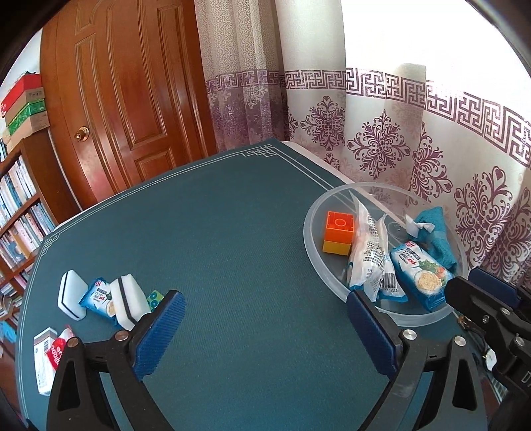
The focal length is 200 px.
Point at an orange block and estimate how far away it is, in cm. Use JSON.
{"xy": [338, 232], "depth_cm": 21.1}
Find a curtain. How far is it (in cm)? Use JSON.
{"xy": [431, 139], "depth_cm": 19.4}
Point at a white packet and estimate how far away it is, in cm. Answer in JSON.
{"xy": [367, 255], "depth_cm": 17.3}
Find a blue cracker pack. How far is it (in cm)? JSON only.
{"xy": [421, 277], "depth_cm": 15.9}
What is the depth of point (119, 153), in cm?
71.6
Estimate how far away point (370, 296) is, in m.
0.171
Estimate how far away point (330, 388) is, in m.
0.134
